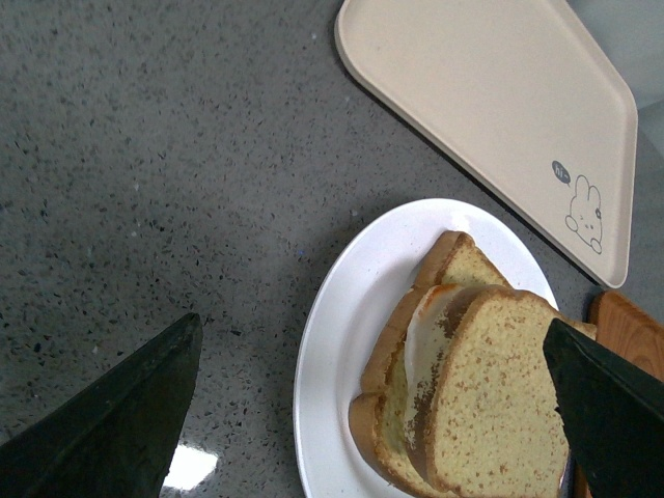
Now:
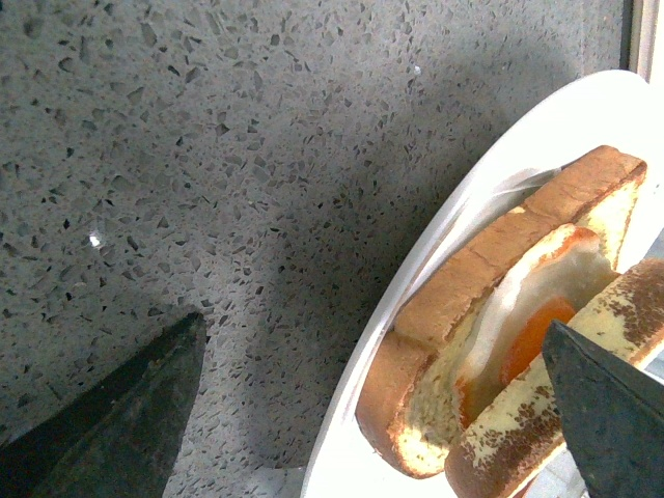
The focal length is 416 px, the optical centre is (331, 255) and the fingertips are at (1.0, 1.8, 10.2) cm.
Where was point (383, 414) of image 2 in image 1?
[368, 446]
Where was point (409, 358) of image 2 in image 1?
[368, 403]
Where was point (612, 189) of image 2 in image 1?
[450, 255]
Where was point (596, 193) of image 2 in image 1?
[442, 262]
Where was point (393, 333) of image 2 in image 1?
[361, 395]
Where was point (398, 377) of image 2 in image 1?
[366, 417]
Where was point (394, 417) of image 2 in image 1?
[375, 445]
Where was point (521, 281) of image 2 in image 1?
[413, 331]
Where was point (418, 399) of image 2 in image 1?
[390, 430]
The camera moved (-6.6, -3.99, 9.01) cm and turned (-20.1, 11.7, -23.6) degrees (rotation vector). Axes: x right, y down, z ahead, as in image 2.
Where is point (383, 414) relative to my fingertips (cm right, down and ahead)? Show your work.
Match in image 1: (368, 446)
Lens distortion: small
With the camera's turn undone = (368, 446) rotated by (20.1, -11.7, 23.6) degrees = (239, 275)
Shift in x = 239 - 383 = -144 px
Pixels from centre = 239 - 331 = -92 px
Depth = (focal length * move right - pixels from centre * move ahead) / shift = (416 * (-6.6) - (-92) * 9.01) / (-144) = (-2745.6 - (-828.92)) / (-144) = -1916.68 / (-144) = 13.3 cm
Right of the camera = (x - centre x) * depth / focal length = (383 - 331) * 13.3 / 416 = 1.7 cm
Down from the camera = (y - centre y) * depth / focal length = (414 - 255) * 13.3 / 416 = 5.1 cm
Offset = (right, down, depth) - fingertips = (1.7, 5.1, 13.3) - (1.0, 1.8, 10.2) = (0.7, 3.3, 3.1) cm
Between the fingers? no
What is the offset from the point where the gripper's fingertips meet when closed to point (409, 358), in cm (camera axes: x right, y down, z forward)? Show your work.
Match in image 1: (368, 403)
Lens distortion: small
With the camera's turn undone = (368, 403) rotated by (20.1, -11.7, 23.6) degrees = (254, 241)
Shift in x = 254 - 409 = -155 px
Pixels from centre = 254 - 331 = -77 px
Depth = (focal length * move right - pixels from centre * move ahead) / shift = (416 * (-6.6) - (-77) * 9.01) / (-155) = (-2745.6 - (-693.77)) / (-155) = -2051.83 / (-155) = 13.2 cm
Right of the camera = (x - centre x) * depth / focal length = (409 - 331) * 13.2 / 416 = 2.5 cm
Down from the camera = (y - centre y) * depth / focal length = (358 - 255) * 13.2 / 416 = 3.3 cm
Offset = (right, down, depth) - fingertips = (2.5, 3.3, 13.2) - (1.0, 1.8, 10.2) = (1.5, 1.5, 3.0) cm
Between the fingers? no
